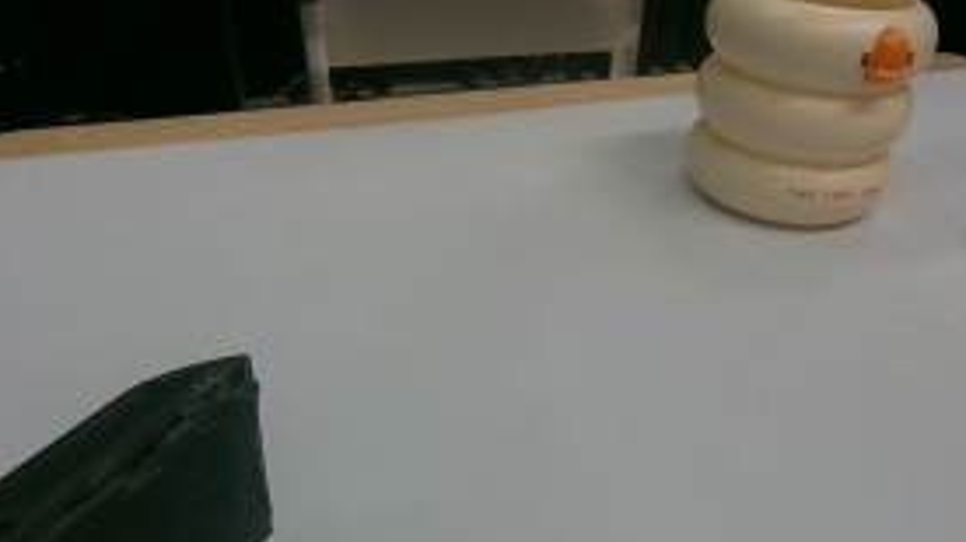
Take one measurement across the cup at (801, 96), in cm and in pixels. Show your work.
Physical span ≈ 9.7 cm
Opposite edges: (696, 82), (908, 112)
Apparent span = √((908 - 696)² + (112 - 82)²) = 214 px
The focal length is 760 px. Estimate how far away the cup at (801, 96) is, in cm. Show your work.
Depth = focal length · physical span / apparent span = 760 · 9.7 / 214 = 34.4 cm
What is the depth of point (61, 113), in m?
1.687
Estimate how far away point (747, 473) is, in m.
0.236
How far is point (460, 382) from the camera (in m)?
0.261
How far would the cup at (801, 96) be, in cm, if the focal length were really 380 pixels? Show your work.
Depth = focal length · physical span / apparent span = 380 · 9.7 / 214 = 17.2 cm
